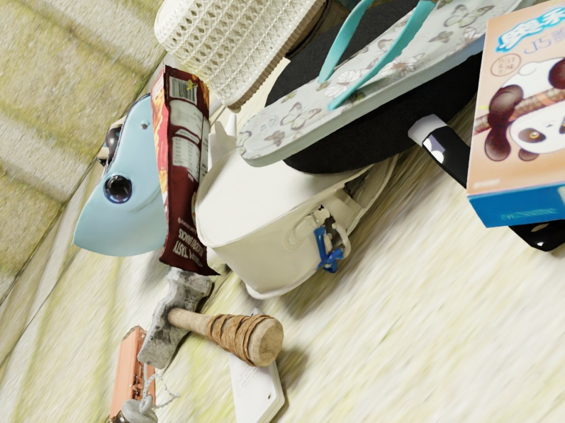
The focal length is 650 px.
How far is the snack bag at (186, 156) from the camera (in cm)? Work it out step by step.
Opposite edges: (178, 69), (189, 272)
Actual size parallel to the image plane ≈ 21.0 cm
Size in the image = sqrt((189 - 178)^2 + (272 - 69)^2) = 203 px
Distance = focal length * actual size / size in the image = 650 * 21.0 / 203 = 67.2 cm
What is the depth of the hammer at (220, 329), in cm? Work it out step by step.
Opposite edges: (145, 335), (283, 335)
Actual size parallel to the image plane ≈ 13.7 cm
Size in the image = 283 - 145 = 138 px
Distance = focal length * actual size / size in the image = 650 * 13.7 / 138 = 64.5 cm
